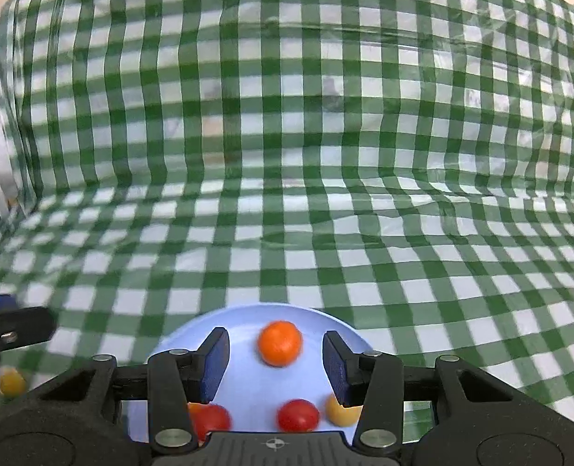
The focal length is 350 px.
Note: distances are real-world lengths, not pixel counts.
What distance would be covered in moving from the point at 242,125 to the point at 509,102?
1.532 ft

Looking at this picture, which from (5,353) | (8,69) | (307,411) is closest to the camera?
(307,411)

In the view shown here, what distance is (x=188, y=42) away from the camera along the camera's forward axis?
17.42 inches

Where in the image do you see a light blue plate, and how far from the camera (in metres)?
[242, 381], 0.262 metres

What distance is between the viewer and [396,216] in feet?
1.476

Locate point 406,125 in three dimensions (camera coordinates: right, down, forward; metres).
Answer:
(0.193, -0.175, 0.519)

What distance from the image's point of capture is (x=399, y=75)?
486 millimetres

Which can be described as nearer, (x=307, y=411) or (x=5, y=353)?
(x=307, y=411)

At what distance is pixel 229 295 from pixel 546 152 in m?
0.628

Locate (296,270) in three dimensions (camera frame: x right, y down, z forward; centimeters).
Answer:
(1.1, 4.0, 37.5)

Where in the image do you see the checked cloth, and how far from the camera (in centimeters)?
[326,246], 40.5 centimeters

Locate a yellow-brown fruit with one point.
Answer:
(339, 414)

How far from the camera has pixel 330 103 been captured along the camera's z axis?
0.503m

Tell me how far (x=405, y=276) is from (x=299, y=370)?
167 mm

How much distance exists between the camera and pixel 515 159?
1.737 ft

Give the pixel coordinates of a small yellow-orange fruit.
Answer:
[12,382]

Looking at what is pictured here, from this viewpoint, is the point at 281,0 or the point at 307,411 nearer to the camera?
the point at 307,411

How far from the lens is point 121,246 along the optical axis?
0.401 m

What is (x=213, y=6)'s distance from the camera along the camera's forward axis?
0.433 metres

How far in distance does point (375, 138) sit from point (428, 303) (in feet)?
0.967

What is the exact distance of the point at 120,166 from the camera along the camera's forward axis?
0.513 metres
